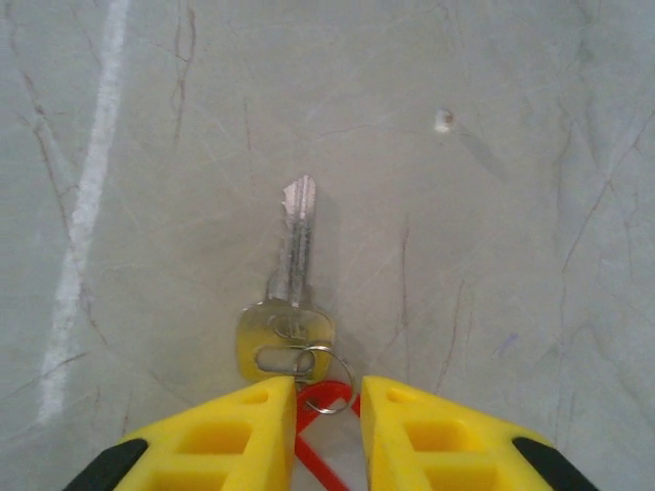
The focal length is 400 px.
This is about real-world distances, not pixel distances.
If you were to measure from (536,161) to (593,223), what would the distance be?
2.6 cm

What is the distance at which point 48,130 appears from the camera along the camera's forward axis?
0.093 metres

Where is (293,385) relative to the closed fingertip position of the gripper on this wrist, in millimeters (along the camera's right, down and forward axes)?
(-8, -5, -4)

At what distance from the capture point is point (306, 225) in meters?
0.104

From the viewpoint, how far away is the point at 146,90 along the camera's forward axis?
97mm

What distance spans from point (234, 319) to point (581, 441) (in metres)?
0.108

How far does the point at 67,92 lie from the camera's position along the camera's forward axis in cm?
9.4

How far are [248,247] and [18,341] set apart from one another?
0.188ft

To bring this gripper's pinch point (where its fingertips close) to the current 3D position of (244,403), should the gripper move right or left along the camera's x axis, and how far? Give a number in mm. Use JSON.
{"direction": "left", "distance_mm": 17}

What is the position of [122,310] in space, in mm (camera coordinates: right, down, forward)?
(-49, 15, 97)

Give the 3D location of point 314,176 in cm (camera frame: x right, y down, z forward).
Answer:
(-0.2, -1.8, 10.4)

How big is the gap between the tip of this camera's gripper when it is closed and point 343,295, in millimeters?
26

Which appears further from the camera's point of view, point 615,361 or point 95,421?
point 615,361

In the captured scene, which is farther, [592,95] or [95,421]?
[592,95]

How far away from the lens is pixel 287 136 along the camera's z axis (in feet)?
0.337

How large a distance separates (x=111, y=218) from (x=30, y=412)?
0.162 ft

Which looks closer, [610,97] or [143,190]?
[143,190]

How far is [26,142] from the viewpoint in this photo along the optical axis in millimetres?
93

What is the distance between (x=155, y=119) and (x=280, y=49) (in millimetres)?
36

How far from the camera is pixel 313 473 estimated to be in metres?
0.105

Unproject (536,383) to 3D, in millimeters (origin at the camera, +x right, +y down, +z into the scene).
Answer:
(62, 40, 116)

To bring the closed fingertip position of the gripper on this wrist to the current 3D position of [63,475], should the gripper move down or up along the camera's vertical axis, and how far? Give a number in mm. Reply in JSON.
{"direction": "down", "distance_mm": 20}

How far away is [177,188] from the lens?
99mm

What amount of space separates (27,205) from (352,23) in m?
0.092

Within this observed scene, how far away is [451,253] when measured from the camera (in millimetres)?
111
